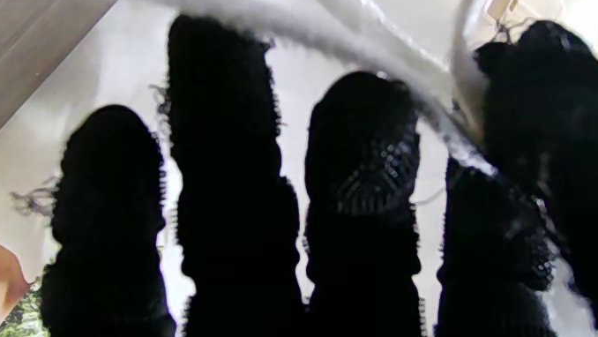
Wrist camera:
Prompt: How much distance separates the camera from the point at x=513, y=328?
Response: Close to 3.8 inches.

Prompt: For my depth test, please say which of the point at x=514, y=101 and the point at x=3, y=169 is the farther object.
Response: It's the point at x=3, y=169.

Prompt: In terms of distance to the camera, which is greater: the point at x=6, y=127 or the point at x=117, y=203?
Response: My answer is the point at x=6, y=127.

Prompt: What distance separates the point at x=355, y=207 from the camera?
Response: Estimated at 3.6 inches.

Prompt: Estimate the camera's range to the point at x=390, y=108.
Response: About 3.5 inches from the camera.

